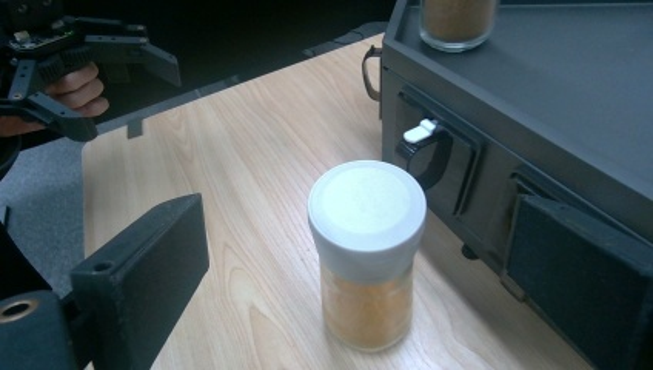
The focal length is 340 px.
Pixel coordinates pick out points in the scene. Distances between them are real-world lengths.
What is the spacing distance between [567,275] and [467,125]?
0.17 m

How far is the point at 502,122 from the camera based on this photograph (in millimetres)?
215

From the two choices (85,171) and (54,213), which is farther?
(54,213)

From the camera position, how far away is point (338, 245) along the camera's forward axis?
0.525ft

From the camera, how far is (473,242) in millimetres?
283

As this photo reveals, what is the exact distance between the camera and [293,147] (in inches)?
16.88

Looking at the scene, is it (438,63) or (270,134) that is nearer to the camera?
(438,63)

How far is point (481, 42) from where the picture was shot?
0.922ft

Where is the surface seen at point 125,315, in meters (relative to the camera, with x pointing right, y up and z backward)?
(-0.036, -0.023, -0.059)

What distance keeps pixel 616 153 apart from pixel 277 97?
0.42 metres

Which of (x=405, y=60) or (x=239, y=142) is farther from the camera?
(x=239, y=142)

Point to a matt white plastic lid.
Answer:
(367, 202)

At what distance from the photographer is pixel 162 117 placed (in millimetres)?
518

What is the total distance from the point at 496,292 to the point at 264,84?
1.470 ft

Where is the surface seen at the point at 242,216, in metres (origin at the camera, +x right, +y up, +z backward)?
(-0.089, -0.033, -0.359)

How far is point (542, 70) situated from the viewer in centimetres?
25.3

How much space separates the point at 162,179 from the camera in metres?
0.42

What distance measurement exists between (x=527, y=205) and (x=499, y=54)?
0.766 feet
